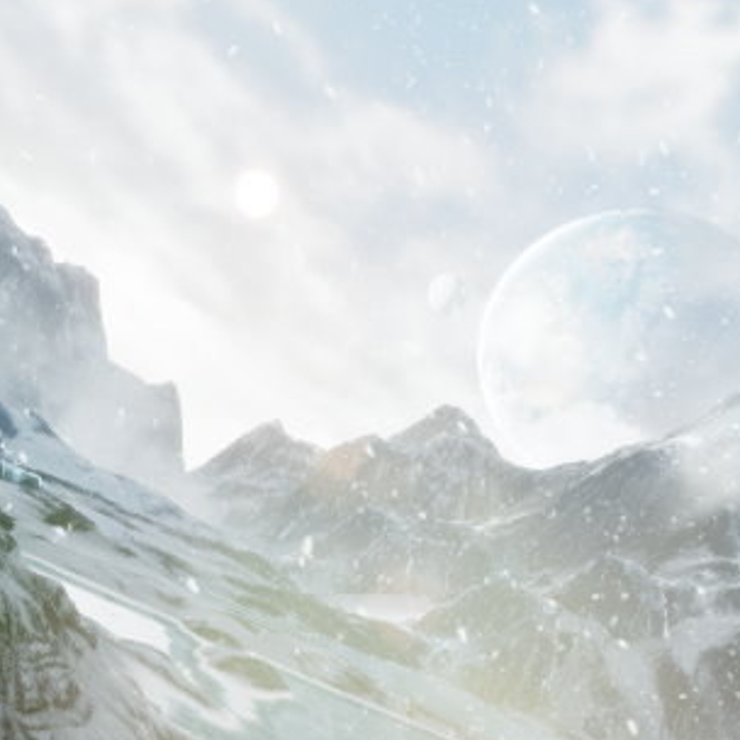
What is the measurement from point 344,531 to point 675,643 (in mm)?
21232

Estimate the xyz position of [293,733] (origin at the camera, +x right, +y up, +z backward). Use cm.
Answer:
(-80, -385, -761)

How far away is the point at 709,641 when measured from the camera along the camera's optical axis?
131ft

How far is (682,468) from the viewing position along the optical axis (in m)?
63.7

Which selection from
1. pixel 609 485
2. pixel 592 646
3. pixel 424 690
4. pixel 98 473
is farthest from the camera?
pixel 98 473

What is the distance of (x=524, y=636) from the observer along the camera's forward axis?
34.8 m

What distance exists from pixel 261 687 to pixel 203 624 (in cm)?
302

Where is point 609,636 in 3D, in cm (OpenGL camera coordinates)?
(1290, -1449, -3978)

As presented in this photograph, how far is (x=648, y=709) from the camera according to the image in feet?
113

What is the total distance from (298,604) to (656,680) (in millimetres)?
22954

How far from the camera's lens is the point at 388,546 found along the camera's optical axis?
158 ft

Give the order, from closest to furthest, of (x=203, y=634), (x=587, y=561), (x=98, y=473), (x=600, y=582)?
(x=203, y=634) < (x=600, y=582) < (x=587, y=561) < (x=98, y=473)

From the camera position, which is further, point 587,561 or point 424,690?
point 587,561

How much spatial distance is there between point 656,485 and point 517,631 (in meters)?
31.2

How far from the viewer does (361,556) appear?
1878 inches

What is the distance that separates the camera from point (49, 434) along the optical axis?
228 feet

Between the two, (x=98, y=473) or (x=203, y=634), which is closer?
(x=203, y=634)

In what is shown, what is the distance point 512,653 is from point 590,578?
10.8m

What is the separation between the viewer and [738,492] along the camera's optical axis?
192 ft

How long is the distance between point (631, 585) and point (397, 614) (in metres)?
13.3

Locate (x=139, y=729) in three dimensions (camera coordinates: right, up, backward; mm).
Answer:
(-1178, -1851, -3708)

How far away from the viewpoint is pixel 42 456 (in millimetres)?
63635

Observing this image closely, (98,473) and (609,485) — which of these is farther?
(98,473)
